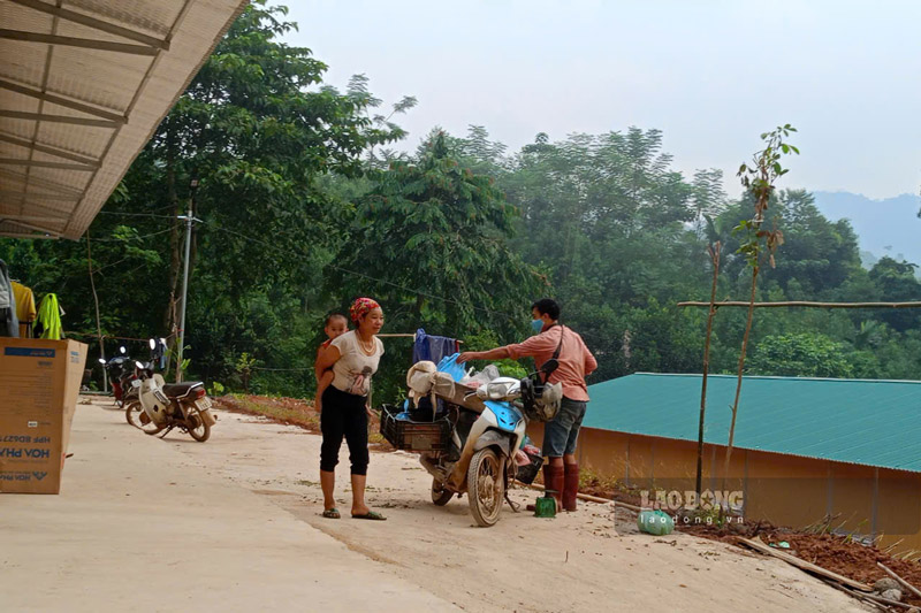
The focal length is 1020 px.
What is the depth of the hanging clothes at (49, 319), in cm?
793.4
